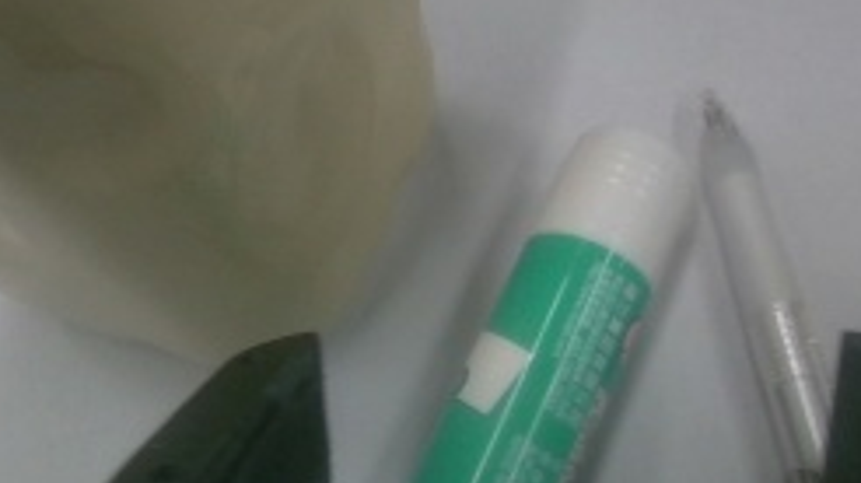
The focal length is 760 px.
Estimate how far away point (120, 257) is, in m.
0.097
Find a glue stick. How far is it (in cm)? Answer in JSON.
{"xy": [512, 439], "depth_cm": 12.0}
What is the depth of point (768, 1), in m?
0.184
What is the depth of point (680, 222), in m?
0.146
